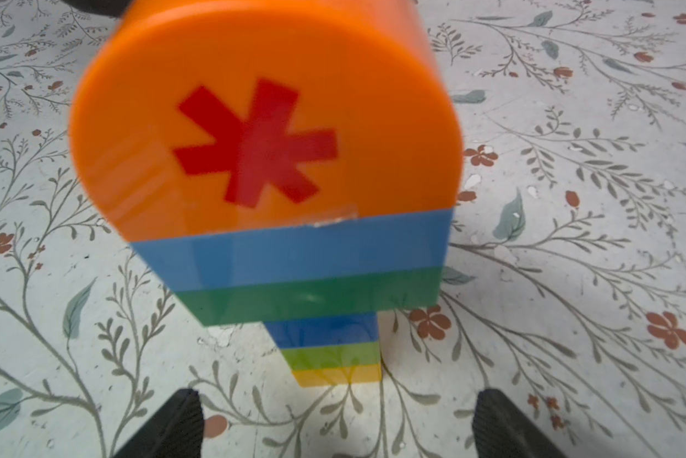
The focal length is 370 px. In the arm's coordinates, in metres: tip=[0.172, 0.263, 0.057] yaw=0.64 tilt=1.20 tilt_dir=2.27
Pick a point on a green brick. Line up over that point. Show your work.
Green brick: at (405, 289)
Spot straight below the gripper: (358, 451)
Error right in the image ≈ 0.019 m
Error up in the image ≈ 0.017 m
Image right, in the arm's axes = (cos(yaw), sin(yaw)) = (cos(0.64), sin(0.64)) = (0.802, 0.597)
Image up, in the arm's axes = (-sin(yaw), cos(yaw)) = (-0.597, 0.802)
Move = error right * image right + error up * image up = 0.019 * (0.802, 0.597) + 0.017 * (-0.597, 0.802) = (0.005, 0.025) m
Goal = tip + move = (0.172, 0.263) + (0.005, 0.025) = (0.177, 0.288) m
Length of the move = sqrt(0.005^2 + 0.025^2) = 0.025 m
Lined up already (within 0.02 m)? 0.025 >= 0.02, so no
